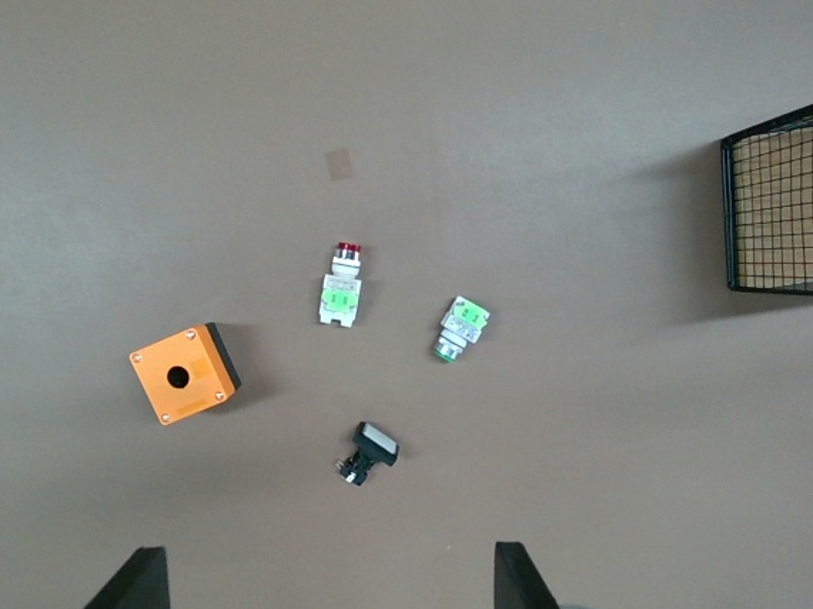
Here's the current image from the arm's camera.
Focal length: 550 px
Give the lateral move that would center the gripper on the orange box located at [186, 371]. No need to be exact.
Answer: 7 inches left
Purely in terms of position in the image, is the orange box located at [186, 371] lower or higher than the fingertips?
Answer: higher
